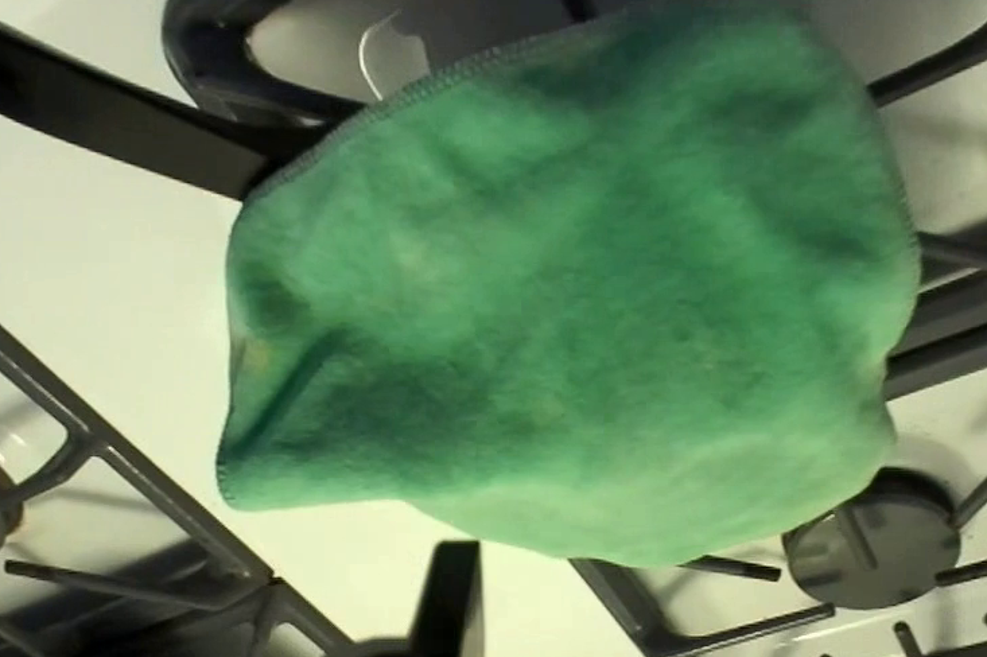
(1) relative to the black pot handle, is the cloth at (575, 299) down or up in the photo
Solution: down
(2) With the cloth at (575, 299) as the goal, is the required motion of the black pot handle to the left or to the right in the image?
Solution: right
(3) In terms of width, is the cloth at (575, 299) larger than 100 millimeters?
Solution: yes
